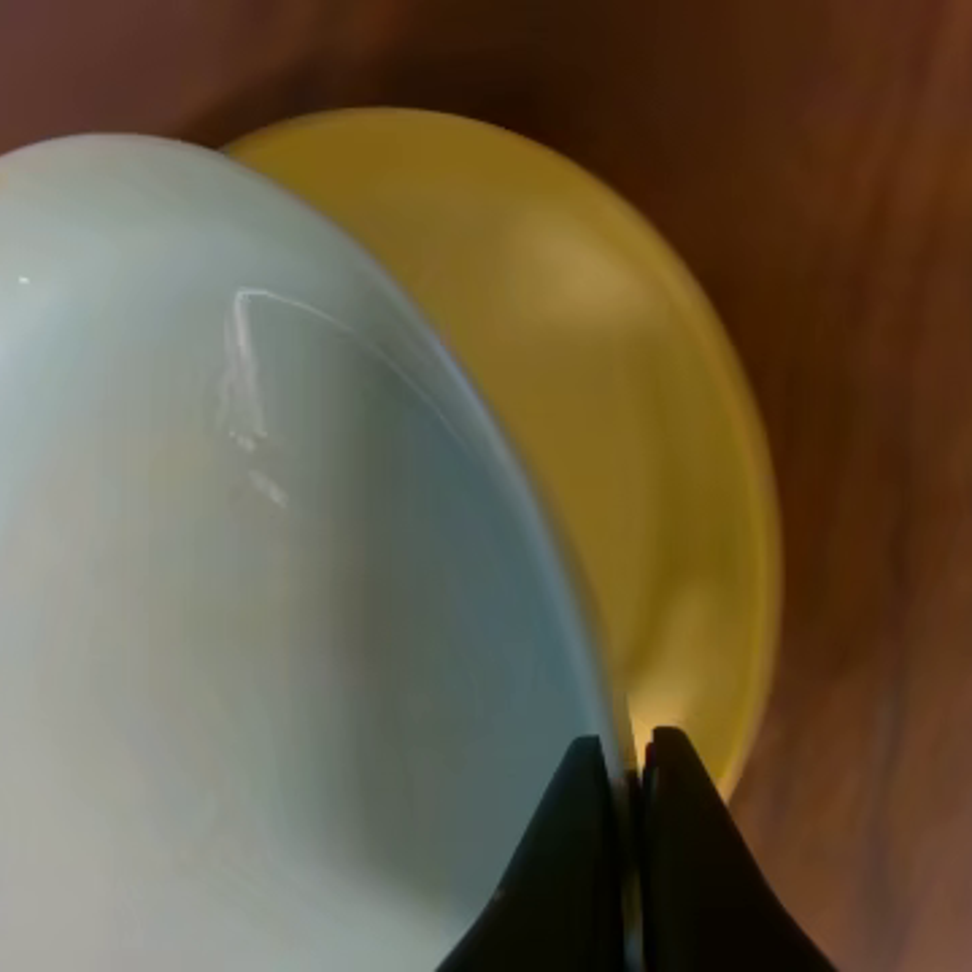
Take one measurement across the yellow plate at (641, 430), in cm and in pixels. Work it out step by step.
True size ≈ 13.8 cm
Edges: (391, 109), (770, 684)
Size in the image = √((770 - 391)² + (684 - 109)²) = 689 px
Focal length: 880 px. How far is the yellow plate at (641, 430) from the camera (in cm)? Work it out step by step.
Distance from the camera = focal length · true size / size in the image = 880 · 13.8 / 689 = 17.6 cm
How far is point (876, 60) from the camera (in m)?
0.164
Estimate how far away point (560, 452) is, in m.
0.177
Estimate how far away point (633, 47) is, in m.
0.183
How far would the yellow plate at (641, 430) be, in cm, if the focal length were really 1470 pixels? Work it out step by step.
Distance from the camera = focal length · true size / size in the image = 1470 · 13.8 / 689 = 29.4 cm
